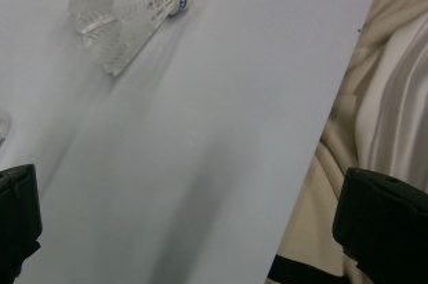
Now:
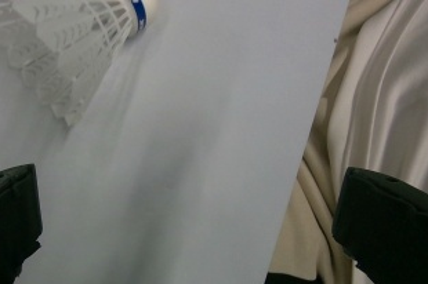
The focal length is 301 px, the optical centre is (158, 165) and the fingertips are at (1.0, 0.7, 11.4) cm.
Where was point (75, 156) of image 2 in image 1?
[116, 107]
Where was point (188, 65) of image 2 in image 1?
[220, 42]
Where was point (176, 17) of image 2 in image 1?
[213, 3]
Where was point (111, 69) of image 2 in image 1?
[154, 40]
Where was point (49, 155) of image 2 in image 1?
[95, 103]
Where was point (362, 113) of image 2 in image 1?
[391, 106]
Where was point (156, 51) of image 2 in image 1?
[194, 29]
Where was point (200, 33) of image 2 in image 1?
[233, 17]
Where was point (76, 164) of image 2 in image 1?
[117, 114]
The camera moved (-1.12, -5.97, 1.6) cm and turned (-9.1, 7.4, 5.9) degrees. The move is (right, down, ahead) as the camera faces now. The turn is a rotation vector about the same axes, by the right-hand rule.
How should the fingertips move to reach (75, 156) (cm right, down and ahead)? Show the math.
In image 1: (116, 107)
Lens distortion: small
With the camera's turn undone = (116, 107) rotated by (9.1, -7.4, -5.9) degrees = (64, 60)
Disparity in y = 60 - 156 = -96 px
Pixels from centre = 60 - 165 = -105 px
Depth = (focal length * move down - pixels from centre * move ahead) / disparity = (301 * (-5.97) - (-105) * 1.6) / (-96) = (-1796.97 - (-168)) / (-96) = -1628.97 / (-96) = 17.0 cm
Right of the camera = (x - centre x) * depth / focal length = (75 - 158) * 17.0 / 301 = -4.7 cm
Down from the camera = (y - centre y) * depth / focal length = (156 - 165) * 17.0 / 301 = -0.5 cm
From the fingertips = (right, down, depth) - fingertips = (-4.7, -0.5, 17.0) - (1.0, 0.7, 11.4) = (-5.7, -1.2, 5.6) cm
Would closing now pinch that exact spot? no
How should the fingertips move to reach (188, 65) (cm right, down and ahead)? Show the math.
In image 1: (220, 42)
Lens distortion: small
With the camera's turn undone = (220, 42) rotated by (9.1, -7.4, -5.9) degrees = (167, -20)
Disparity in y = -20 - 65 = -85 px
Pixels from centre = -20 - 165 = -185 px
Depth = (focal length * move down - pixels from centre * move ahead) / disparity = (301 * (-5.97) - (-185) * 1.6) / (-85) = (-1796.97 - (-296)) / (-85) = -1500.97 / (-85) = 17.7 cm
Right of the camera = (x - centre x) * depth / focal length = (188 - 158) * 17.7 / 301 = 1.8 cm
Down from the camera = (y - centre y) * depth / focal length = (65 - 165) * 17.7 / 301 = -5.9 cm
From the fingertips = (right, down, depth) - fingertips = (1.8, -5.9, 17.7) - (1.0, 0.7, 11.4) = (0.8, -6.6, 6.3) cm
Would closing now pinch that exact spot? no
